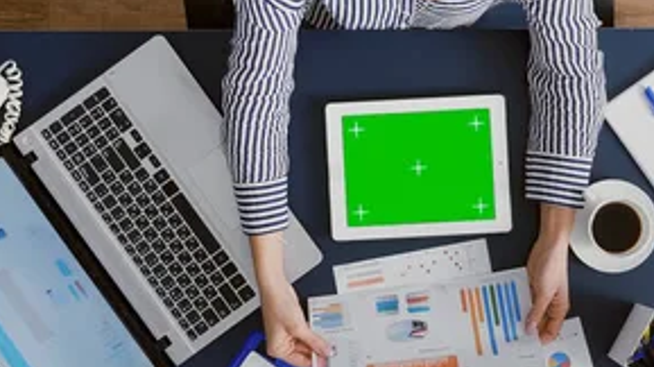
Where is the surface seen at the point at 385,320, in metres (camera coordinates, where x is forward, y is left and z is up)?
(1.26, -0.08, -0.18)

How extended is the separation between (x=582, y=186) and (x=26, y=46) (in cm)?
74

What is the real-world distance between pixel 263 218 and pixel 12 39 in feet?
1.38

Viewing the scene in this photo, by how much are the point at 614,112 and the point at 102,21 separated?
3.90ft

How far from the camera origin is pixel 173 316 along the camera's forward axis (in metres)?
1.28

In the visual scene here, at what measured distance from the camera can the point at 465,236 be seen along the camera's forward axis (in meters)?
1.26

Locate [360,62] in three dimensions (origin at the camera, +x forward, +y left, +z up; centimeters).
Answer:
(129, -5, 16)

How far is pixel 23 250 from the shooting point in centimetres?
122

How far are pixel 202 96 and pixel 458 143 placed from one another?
34 centimetres

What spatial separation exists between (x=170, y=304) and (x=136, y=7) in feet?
3.17

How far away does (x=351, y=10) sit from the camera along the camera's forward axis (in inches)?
50.0

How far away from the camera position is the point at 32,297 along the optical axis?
1.22 metres

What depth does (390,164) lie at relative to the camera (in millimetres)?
1270

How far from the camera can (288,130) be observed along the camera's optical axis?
1.29m

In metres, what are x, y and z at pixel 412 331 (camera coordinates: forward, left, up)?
(1.25, -0.11, -0.19)

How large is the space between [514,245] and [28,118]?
0.65m

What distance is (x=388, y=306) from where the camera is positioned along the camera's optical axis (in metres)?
1.26

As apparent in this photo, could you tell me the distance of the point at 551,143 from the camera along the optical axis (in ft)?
3.95
